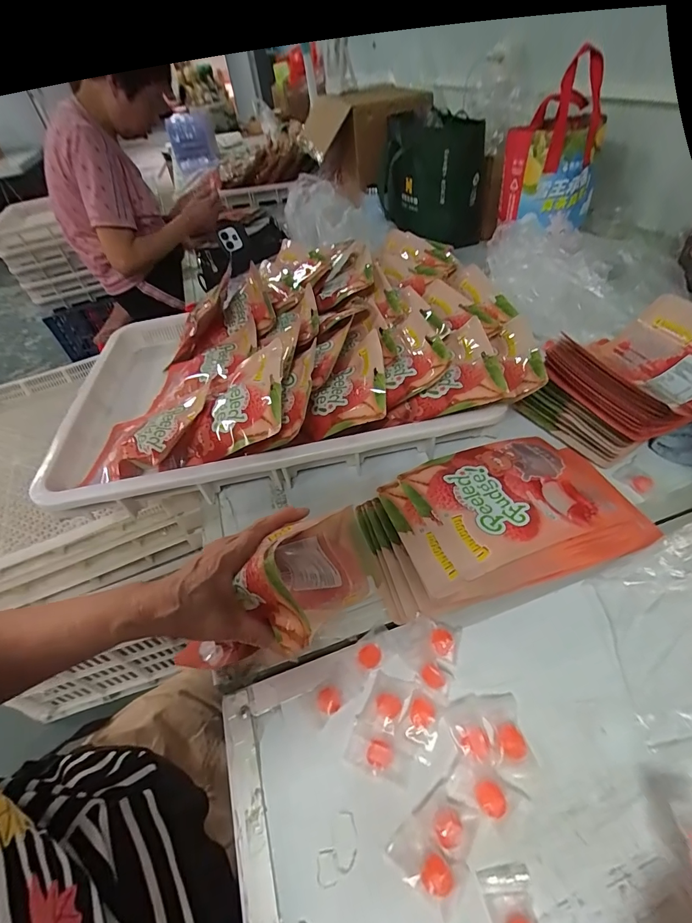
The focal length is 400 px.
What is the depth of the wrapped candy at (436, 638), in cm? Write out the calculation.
Endpoints: (430, 618), (430, 662)
Real size ≈ 4.2 cm
Size in the image = 662 - 618 = 44 px
Distance = focal length * real size / size in the image = 400 * 4.2 / 44 = 38.2 cm
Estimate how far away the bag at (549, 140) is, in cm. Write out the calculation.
Endpoints: (583, 44), (549, 223)
Real size ≈ 34.7 cm
Size in the image = sqrt((583 - 549)^2 + (223 - 44)^2) = 182 px
Distance = focal length * real size / size in the image = 400 * 34.7 / 182 = 76.3 cm
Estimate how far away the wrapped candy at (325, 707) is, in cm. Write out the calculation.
Endpoints: (313, 719), (346, 691)
Real size ≈ 3.8 cm
Size in the image = sqrt((346 - 313)^2 + (719 - 691)^2) = 43 px
Distance = focal length * real size / size in the image = 400 * 3.8 / 43 = 35.3 cm
